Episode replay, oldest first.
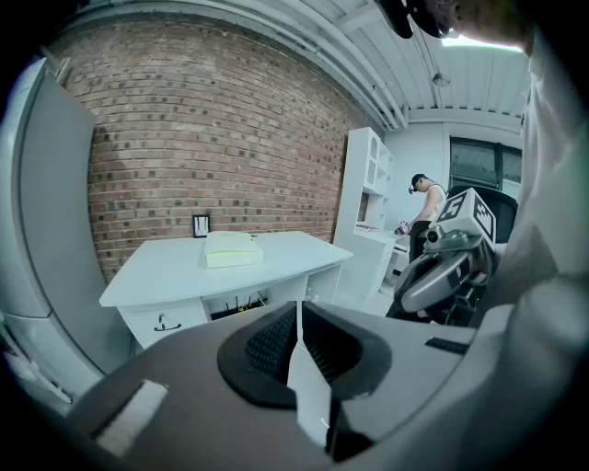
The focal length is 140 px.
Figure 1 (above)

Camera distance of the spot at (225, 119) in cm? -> Approx. 71.7 cm
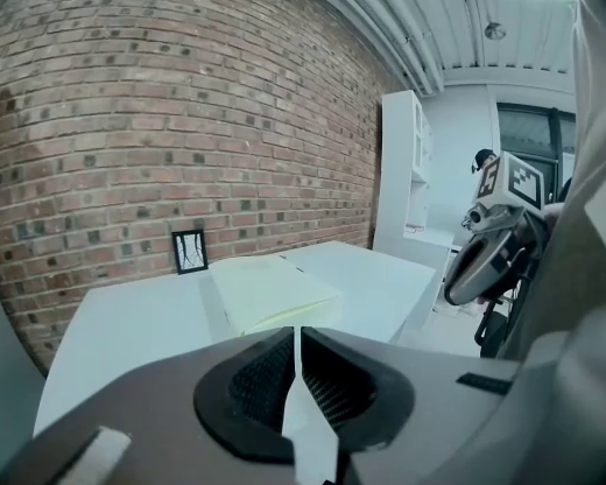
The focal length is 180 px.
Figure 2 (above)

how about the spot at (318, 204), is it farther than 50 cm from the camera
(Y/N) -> Y
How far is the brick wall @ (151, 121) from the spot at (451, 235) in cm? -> Approx. 235.5 cm
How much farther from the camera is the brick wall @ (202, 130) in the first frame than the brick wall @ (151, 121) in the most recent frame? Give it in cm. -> 27.8 cm
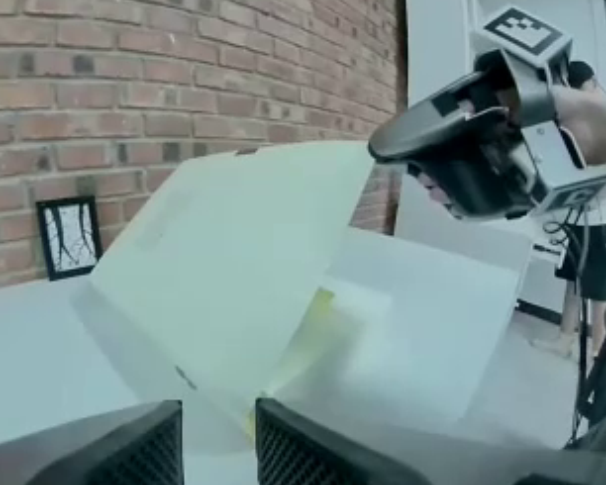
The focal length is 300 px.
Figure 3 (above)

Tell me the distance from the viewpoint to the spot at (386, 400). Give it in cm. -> Approx. 29.3 cm
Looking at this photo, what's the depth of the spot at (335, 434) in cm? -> Approx. 7.6 cm
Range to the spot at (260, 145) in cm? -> Approx. 80.6 cm
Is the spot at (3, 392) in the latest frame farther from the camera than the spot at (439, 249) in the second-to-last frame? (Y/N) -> N
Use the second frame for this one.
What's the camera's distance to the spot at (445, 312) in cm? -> Approx. 147.6 cm
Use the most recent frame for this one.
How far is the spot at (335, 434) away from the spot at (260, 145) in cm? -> Approx. 80.7 cm
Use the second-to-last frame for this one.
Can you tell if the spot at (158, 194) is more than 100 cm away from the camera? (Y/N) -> N
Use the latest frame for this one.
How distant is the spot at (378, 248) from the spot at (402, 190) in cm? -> Approx. 71.9 cm
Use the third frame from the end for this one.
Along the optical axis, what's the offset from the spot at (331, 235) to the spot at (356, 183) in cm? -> Approx. -37.1 cm
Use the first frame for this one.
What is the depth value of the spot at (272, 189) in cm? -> Approx. 109.1 cm
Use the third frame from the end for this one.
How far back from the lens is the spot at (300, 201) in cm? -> Approx. 129.7 cm
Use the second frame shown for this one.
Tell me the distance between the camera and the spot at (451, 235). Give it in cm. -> Approx. 153.9 cm
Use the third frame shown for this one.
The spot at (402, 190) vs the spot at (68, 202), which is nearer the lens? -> The spot at (68, 202)
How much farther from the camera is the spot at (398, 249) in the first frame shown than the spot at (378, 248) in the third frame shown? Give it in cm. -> 58.7 cm
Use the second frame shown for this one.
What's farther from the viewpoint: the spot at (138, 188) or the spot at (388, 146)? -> The spot at (388, 146)
